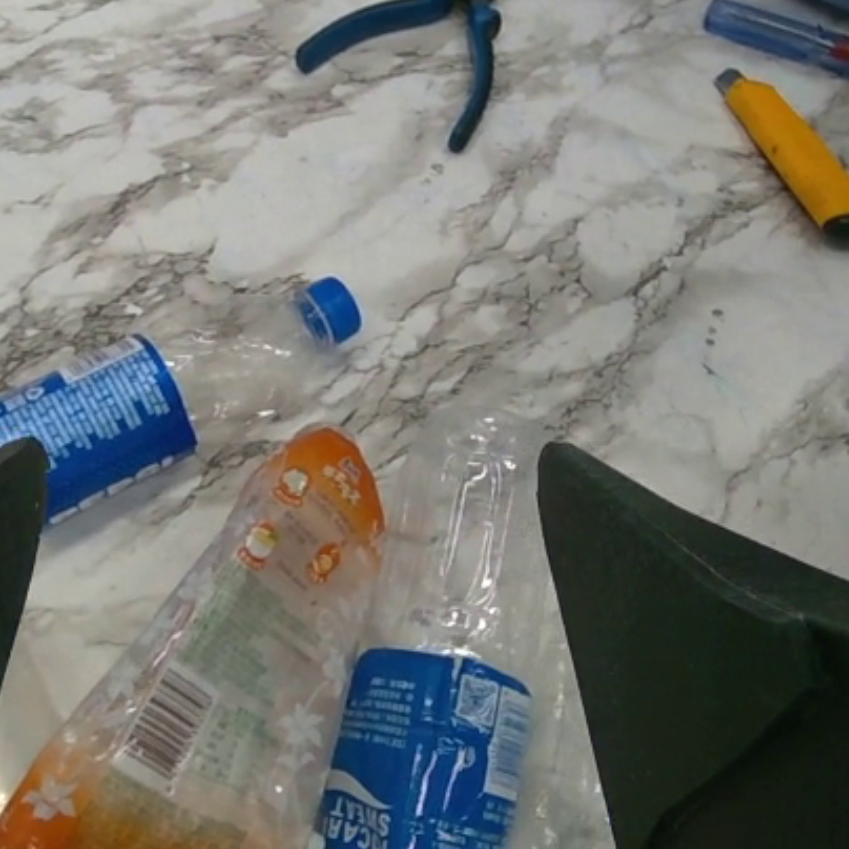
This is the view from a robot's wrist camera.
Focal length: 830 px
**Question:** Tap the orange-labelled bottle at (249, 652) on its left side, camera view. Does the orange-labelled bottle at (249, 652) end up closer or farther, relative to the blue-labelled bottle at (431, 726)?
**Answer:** Closer.

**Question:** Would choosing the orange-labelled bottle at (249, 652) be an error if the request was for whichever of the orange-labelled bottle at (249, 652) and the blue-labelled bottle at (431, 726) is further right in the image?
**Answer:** Yes.

